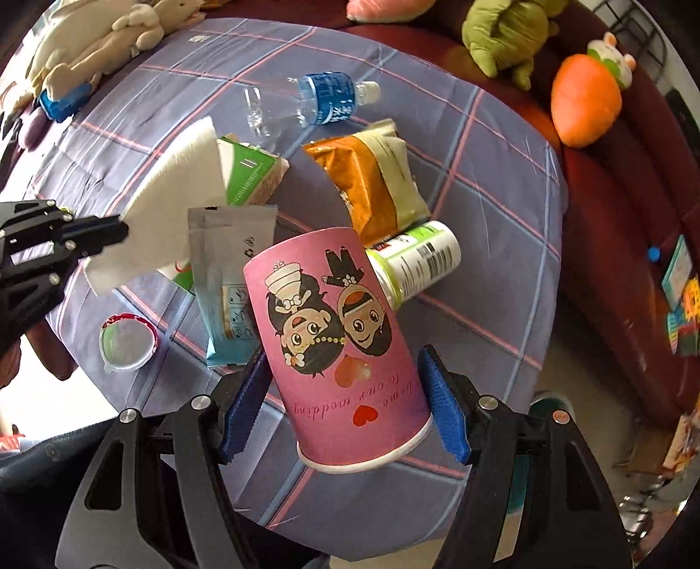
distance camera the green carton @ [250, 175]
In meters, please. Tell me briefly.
Around 0.221 metres.

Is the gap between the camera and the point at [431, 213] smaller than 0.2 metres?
no

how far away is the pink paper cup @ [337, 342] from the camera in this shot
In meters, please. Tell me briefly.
Approximately 0.083 metres.

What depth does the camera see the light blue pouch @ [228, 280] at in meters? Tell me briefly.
Looks like 0.187 metres.

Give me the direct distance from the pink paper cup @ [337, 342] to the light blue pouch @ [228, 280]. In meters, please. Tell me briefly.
About 0.136 metres apart.

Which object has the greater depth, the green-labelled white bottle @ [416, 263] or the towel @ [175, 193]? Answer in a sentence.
The green-labelled white bottle is the more distant one.

